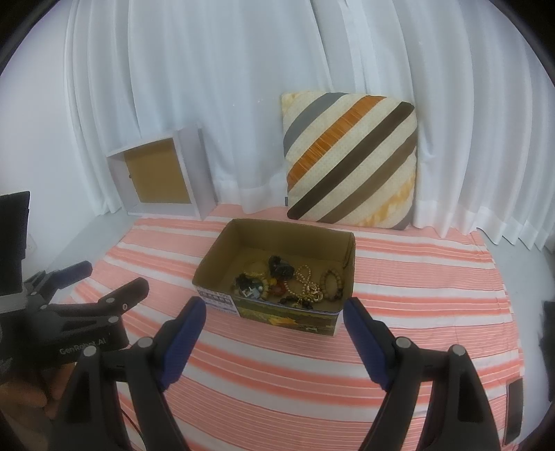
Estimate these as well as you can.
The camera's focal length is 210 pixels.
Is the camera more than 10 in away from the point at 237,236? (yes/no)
Yes.

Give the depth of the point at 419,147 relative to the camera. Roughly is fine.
Approximately 18 in.

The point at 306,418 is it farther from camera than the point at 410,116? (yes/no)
No.

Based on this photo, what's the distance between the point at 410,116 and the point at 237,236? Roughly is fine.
Approximately 23 in.

